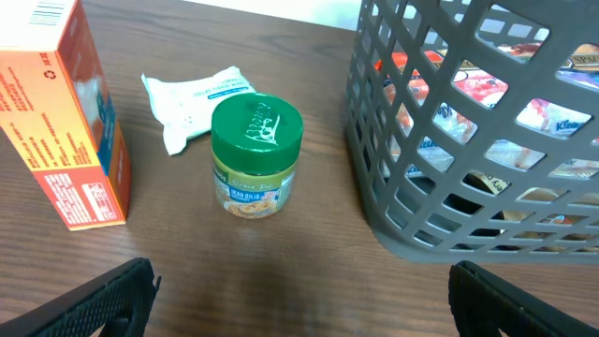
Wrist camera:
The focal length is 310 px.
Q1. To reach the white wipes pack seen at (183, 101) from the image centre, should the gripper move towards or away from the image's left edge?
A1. Towards.

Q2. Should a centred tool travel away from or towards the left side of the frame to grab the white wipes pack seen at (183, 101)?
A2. Towards.

